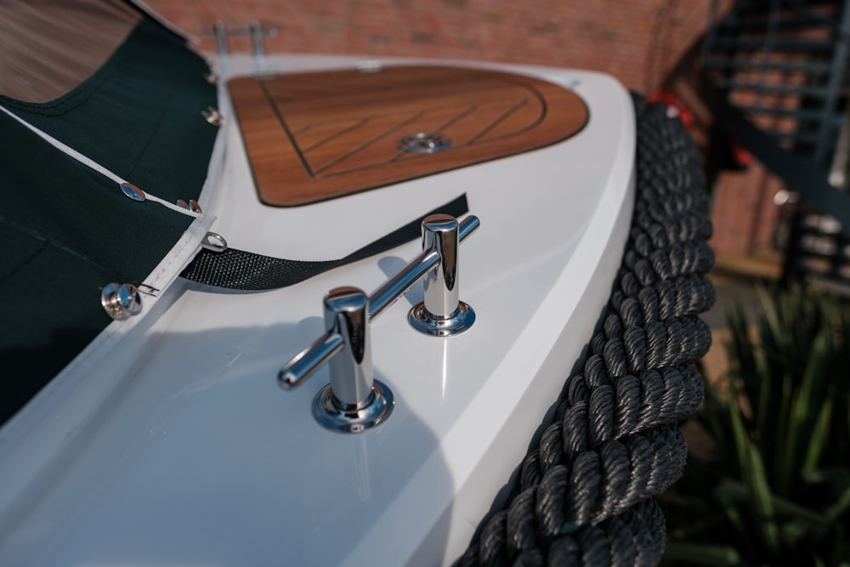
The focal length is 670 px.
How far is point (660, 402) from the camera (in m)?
0.458
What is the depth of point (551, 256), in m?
0.540
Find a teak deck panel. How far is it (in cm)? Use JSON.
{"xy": [379, 115], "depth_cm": 83.9}
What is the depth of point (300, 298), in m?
0.503
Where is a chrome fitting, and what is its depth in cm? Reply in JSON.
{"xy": [346, 366], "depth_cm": 38.6}
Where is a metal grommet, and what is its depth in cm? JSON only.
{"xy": [424, 143], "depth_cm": 72.1}
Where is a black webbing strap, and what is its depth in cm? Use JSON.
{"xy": [295, 270], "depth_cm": 49.9}
